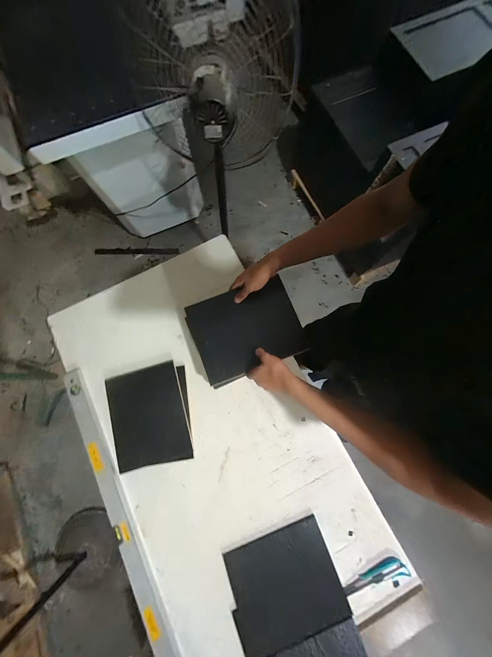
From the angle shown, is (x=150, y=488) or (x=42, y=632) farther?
(x=42, y=632)

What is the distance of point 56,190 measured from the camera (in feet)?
4.749

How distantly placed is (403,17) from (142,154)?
1474 millimetres

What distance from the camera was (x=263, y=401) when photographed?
725 mm

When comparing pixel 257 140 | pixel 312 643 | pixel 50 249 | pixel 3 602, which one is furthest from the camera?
pixel 50 249

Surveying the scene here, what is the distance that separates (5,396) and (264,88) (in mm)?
2162

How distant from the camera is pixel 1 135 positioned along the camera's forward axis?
1.080 m

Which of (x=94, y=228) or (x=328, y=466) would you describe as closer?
(x=328, y=466)

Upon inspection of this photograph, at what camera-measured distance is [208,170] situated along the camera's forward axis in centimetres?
134.1

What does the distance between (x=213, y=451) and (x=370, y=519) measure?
49.5cm

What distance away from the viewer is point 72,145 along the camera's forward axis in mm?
870

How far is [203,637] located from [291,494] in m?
0.410

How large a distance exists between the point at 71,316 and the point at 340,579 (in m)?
1.109

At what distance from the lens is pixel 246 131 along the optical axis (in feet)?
2.713

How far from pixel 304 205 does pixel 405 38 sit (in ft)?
2.936

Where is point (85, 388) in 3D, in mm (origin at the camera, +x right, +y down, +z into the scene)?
(-520, 194, 722)

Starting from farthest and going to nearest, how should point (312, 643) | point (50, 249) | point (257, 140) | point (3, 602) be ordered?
point (50, 249) > point (3, 602) > point (257, 140) > point (312, 643)

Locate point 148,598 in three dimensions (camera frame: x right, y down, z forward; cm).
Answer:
(-26.1, 72.4, 59.9)

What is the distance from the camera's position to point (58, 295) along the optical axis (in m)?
1.654

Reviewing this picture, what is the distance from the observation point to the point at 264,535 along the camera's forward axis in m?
0.630

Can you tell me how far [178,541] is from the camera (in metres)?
0.632

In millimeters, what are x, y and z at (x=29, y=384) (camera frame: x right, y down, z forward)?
(-1472, 381, 1516)
